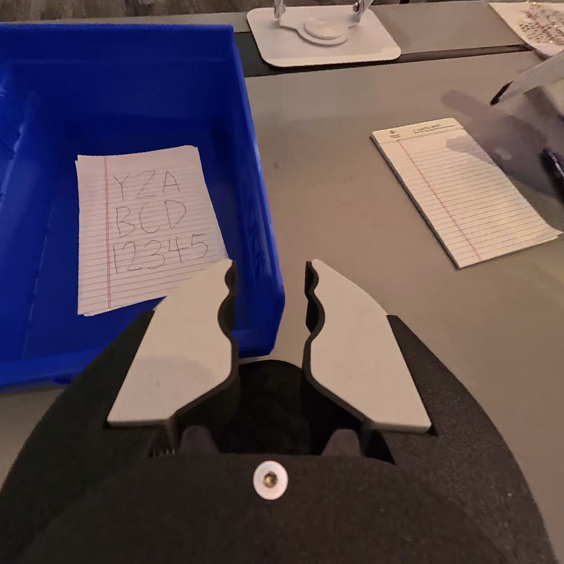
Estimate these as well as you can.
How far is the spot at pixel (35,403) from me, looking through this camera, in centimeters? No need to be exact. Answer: ~21 cm.
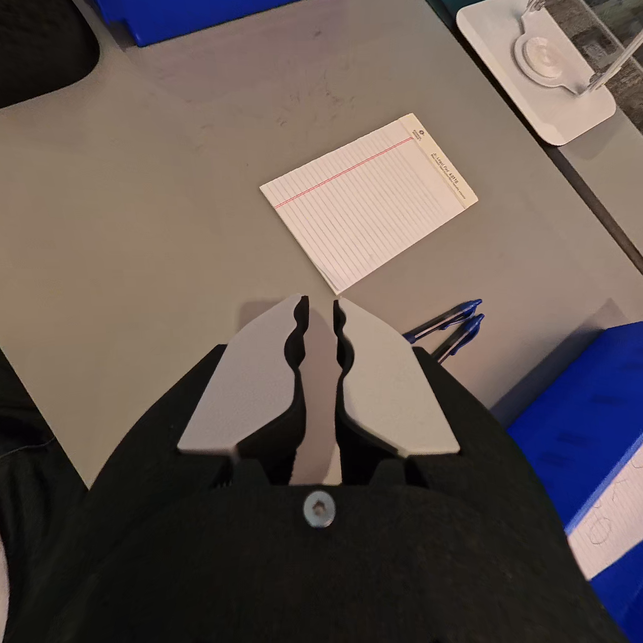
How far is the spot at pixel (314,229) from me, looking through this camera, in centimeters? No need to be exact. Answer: ~26 cm.
